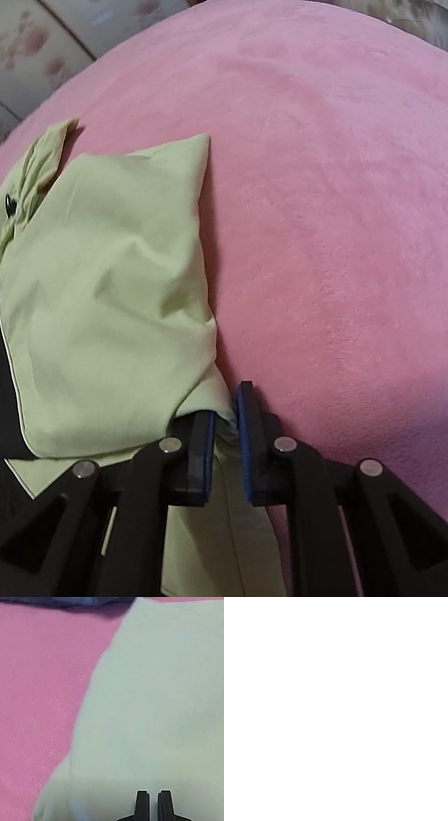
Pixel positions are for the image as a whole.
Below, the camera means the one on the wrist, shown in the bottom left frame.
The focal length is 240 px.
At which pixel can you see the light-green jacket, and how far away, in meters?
(208, 708), 0.153 meters

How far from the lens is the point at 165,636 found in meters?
0.190

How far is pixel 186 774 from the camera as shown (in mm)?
137

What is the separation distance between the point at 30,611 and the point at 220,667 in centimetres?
24.0

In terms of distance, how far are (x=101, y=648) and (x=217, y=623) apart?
106 mm

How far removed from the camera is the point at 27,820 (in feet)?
0.539

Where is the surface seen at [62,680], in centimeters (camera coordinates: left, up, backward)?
(4.5, 2.6, -21.3)

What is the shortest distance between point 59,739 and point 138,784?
0.077m

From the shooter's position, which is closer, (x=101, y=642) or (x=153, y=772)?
(x=153, y=772)

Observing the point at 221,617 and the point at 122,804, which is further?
the point at 221,617

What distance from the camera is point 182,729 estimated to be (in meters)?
0.152

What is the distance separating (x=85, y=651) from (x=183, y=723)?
0.117 meters

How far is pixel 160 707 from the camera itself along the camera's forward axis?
0.163 metres

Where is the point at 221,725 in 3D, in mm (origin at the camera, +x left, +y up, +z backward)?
(-72, -10, -147)

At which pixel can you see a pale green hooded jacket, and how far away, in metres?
(189, 708), 0.157 metres

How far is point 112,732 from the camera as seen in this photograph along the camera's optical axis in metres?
0.161

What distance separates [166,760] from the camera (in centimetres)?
14.4

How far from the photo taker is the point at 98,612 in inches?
9.58
